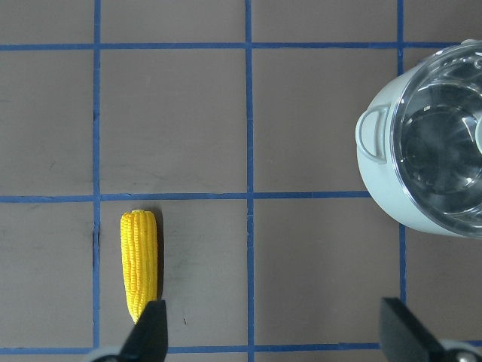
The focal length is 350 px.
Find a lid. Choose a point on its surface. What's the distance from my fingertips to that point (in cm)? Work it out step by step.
Where the fingertips would meet: pixel (269, 307), depth ≈ 16.0 cm
Lid: pixel (435, 136), depth ≈ 50.1 cm
Forward = object depth - fingertip depth = 50.1 - 16.0 = 34.1 cm
Right of the fingertips ≈ 26.4 cm
Down from the fingertips ≈ -12.2 cm
Distance = √(forward² + right² + down²) = √(34.1² + 26.4² + (-12.2)²) = 44.8 cm
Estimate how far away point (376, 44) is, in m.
0.556
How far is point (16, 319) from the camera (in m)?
0.539
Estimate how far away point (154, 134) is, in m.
0.549
